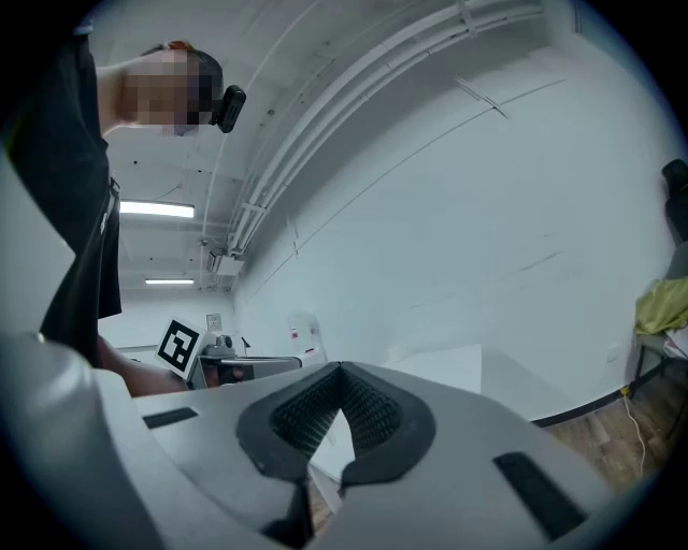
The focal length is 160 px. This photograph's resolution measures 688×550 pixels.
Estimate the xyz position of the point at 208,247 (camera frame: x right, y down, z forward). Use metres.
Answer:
(-2.679, -0.569, 2.617)

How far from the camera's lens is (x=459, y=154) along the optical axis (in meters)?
0.78

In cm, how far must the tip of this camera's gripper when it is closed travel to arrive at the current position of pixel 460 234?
105.8

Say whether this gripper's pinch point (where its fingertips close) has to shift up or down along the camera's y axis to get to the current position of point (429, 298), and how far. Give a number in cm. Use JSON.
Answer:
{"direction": "down", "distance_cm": 8.6}

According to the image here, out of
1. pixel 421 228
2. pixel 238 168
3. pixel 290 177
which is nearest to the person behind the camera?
pixel 421 228

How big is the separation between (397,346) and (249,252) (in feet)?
10.78

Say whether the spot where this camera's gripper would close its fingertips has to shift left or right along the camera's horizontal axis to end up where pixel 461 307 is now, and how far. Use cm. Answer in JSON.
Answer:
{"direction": "right", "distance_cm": 70.1}

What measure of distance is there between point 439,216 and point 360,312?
3.023ft

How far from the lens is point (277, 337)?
2.31 meters

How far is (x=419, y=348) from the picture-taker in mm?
989

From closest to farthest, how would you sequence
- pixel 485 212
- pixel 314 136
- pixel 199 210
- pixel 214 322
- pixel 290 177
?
pixel 485 212 < pixel 314 136 < pixel 290 177 < pixel 199 210 < pixel 214 322

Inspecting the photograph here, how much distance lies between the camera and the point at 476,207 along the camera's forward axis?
0.76 m

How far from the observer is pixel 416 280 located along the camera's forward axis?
3.367 ft

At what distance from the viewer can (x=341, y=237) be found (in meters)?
1.46

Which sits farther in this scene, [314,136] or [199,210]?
[199,210]

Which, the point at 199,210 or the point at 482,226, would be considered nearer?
the point at 482,226

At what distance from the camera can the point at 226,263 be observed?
270.2 cm

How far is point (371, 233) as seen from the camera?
4.105ft

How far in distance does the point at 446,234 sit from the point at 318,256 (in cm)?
118.5

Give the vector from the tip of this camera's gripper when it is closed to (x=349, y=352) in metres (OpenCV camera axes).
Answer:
(0.057, 0.642, 1.288)

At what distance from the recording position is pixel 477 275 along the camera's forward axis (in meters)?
0.78

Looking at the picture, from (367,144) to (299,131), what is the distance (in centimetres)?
62.1

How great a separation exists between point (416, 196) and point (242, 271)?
12.524 feet

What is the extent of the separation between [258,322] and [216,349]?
10.272 ft

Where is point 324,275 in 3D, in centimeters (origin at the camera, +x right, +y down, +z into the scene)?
(-20.3, -0.9, 161.0)

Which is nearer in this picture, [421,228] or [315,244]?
[421,228]

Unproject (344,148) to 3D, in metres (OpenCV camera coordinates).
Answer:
(0.001, -1.339, 1.443)
